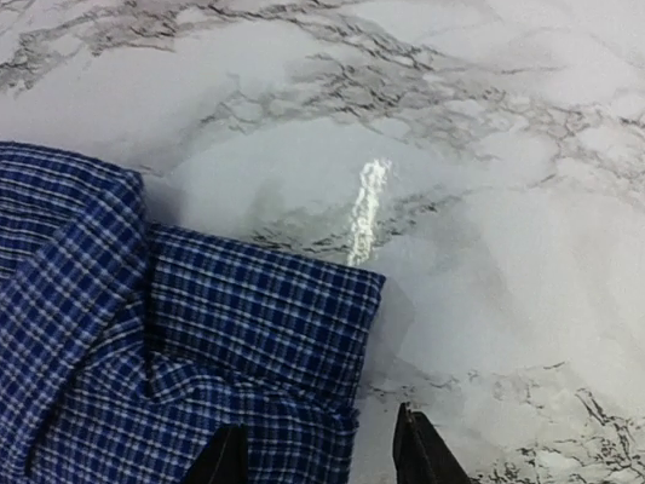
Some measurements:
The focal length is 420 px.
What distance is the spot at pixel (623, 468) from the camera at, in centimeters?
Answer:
12.1 cm
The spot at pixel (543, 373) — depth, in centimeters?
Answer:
13.1 cm
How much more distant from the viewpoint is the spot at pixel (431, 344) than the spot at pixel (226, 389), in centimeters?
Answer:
2.1 cm
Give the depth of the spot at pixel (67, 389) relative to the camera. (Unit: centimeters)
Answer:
11.2 cm
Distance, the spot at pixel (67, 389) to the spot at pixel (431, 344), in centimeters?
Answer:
12.3 cm
